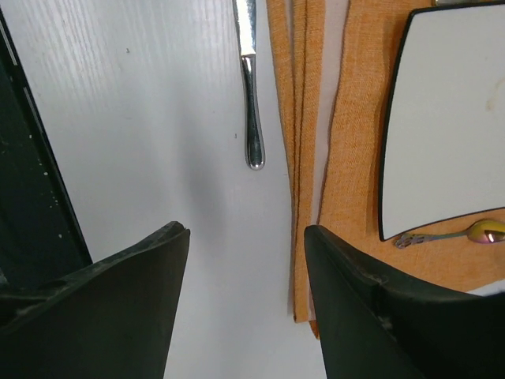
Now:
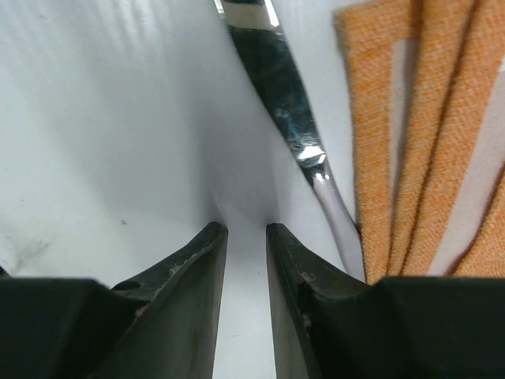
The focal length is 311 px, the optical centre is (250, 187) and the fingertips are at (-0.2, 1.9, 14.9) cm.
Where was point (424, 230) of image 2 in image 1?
[309, 64]
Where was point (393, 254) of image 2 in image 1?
[295, 90]
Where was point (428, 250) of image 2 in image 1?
[314, 83]
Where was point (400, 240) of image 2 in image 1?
[298, 76]
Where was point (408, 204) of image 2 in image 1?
[299, 47]
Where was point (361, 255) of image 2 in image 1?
[276, 93]
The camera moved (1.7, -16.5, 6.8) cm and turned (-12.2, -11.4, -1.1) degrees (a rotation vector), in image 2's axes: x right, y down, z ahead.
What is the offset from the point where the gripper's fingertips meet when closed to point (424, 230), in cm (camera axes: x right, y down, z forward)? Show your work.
Match in image 1: (309, 64)
Lens distortion: small
Corrected for the turn = (309, 64) rotated by (12.2, 11.4, 1.1) degrees = (392, -31)
Disparity in y = -31 - 230 = -261 px
Pixels from centre = -31 - 187 = -218 px
Depth = (focal length * move down - pixels from centre * move ahead) / disparity = (311 * (-16.5) - (-218) * 6.8) / (-261) = (-5131.5 - (-1482.4)) / (-261) = -3649.1 / (-261) = 14.0 cm
Right of the camera = (x - centre x) * depth / focal length = (424 - 250) * 14.0 / 311 = 7.8 cm
Down from the camera = (y - centre y) * depth / focal length = (230 - 187) * 14.0 / 311 = 1.9 cm
From the fingertips = (right, down, depth) - fingertips = (7.8, 1.9, 14.0) - (-0.2, 1.9, 14.9) = (8.0, 0.0, -0.9) cm
Between the fingers? no
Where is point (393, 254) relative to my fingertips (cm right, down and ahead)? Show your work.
Match in image 1: (295, 90)
Lens distortion: small
Corrected for the turn = (295, 90) rotated by (12.2, 11.4, 1.1) degrees = (372, 4)
Disparity in y = 4 - 254 = -250 px
Pixels from centre = 4 - 187 = -183 px
Depth = (focal length * move down - pixels from centre * move ahead) / disparity = (311 * (-16.5) - (-183) * 6.8) / (-250) = (-5131.5 - (-1244.4)) / (-250) = -3887.1 / (-250) = 15.5 cm
Right of the camera = (x - centre x) * depth / focal length = (393 - 250) * 15.5 / 311 = 7.1 cm
Down from the camera = (y - centre y) * depth / focal length = (254 - 187) * 15.5 / 311 = 3.3 cm
From the fingertips = (right, down, depth) - fingertips = (7.1, 3.3, 15.5) - (-0.2, 1.9, 14.9) = (7.3, 1.4, 0.6) cm
Between the fingers? no
